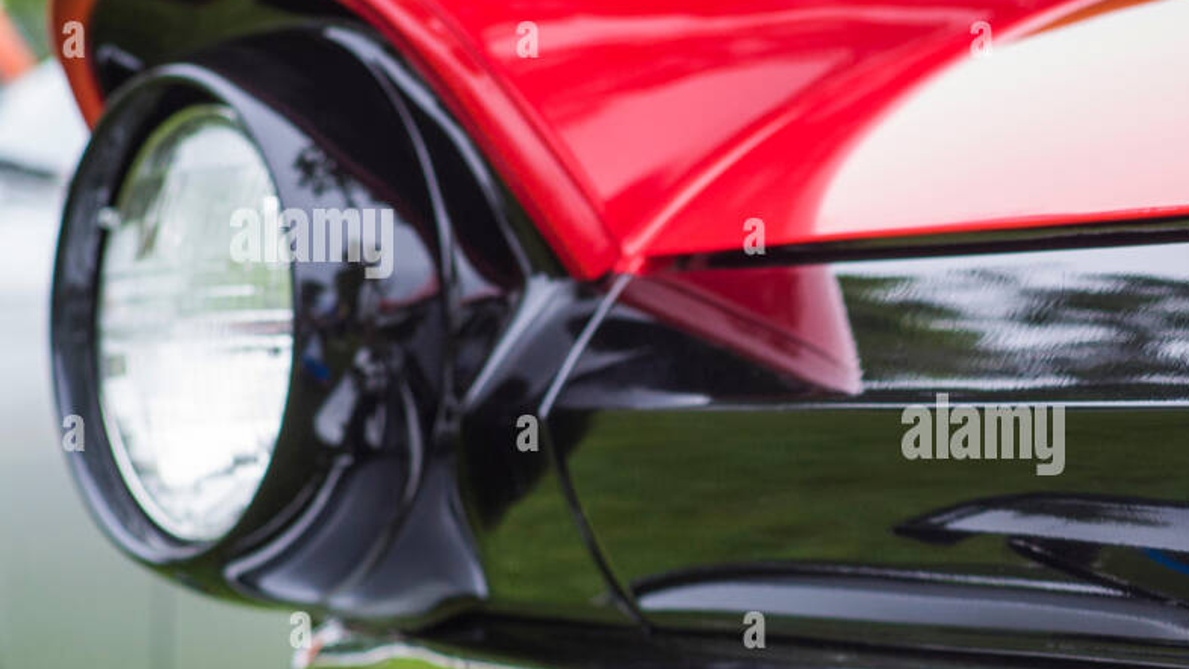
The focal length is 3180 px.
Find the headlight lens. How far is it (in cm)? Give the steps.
Pixel: (195, 326)
Endpoints: (191, 538), (203, 106)
Size in the image = sqrt((203 - 191)^2 + (538 - 106)^2) = 432 px
Physical size ≈ 17.5 cm
Depth = focal length * physical size / size in the image = 3180 * 17.5 / 432 = 128.8 cm
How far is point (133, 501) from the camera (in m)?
1.29
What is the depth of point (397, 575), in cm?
127.7
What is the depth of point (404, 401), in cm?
124.7
